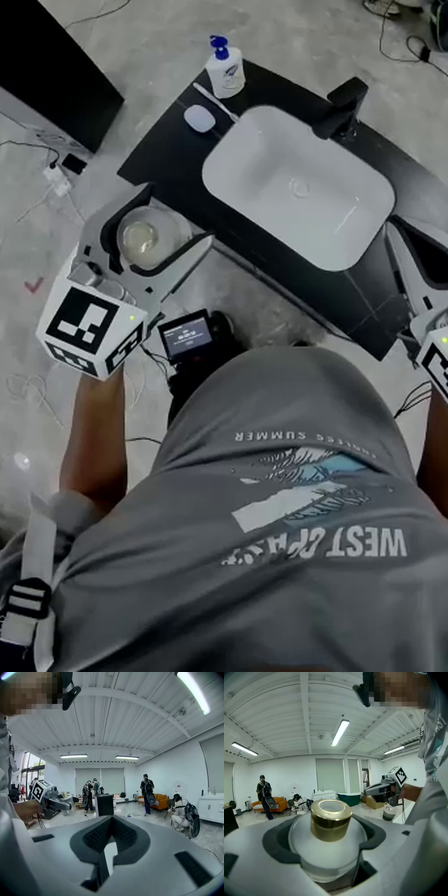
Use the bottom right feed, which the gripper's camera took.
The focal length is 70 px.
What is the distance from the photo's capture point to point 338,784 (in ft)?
11.77

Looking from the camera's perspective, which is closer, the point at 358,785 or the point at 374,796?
the point at 374,796

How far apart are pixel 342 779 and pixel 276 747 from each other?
3553 mm

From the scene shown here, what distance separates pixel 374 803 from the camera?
8.259ft

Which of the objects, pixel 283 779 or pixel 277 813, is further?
pixel 283 779

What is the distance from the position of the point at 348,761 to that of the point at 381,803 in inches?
107.19

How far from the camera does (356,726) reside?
1655 millimetres

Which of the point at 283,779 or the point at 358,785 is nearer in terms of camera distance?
the point at 283,779

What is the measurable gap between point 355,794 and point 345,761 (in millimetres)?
1854

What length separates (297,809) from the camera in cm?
182.4

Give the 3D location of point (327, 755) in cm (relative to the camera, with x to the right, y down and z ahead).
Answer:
(-42.4, -154.4, 330.1)

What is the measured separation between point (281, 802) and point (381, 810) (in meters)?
4.07

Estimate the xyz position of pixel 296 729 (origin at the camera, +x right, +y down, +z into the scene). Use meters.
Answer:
(-1.102, -1.609, 1.396)

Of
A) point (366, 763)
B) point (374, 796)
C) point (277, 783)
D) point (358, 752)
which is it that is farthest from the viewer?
point (366, 763)

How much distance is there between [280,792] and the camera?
2.51 meters

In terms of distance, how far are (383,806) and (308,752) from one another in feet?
13.62

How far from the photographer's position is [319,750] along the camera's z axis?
2903 mm

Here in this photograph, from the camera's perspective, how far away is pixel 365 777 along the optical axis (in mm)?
4423

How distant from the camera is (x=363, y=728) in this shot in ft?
5.75

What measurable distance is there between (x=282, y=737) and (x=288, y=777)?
179.1 cm

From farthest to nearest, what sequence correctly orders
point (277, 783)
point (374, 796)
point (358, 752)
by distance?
1. point (358, 752)
2. point (277, 783)
3. point (374, 796)

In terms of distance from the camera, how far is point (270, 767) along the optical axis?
2312 millimetres

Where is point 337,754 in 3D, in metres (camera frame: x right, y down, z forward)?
(0.111, -1.630, 3.486)
